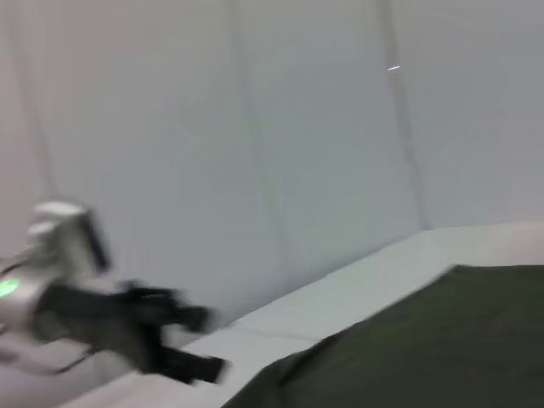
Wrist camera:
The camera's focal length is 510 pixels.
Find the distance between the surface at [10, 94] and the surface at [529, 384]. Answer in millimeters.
788 mm.
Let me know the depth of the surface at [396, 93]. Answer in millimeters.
1244 mm.
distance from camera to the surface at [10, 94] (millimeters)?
796 mm.
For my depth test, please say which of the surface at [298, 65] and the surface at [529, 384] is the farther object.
The surface at [298, 65].
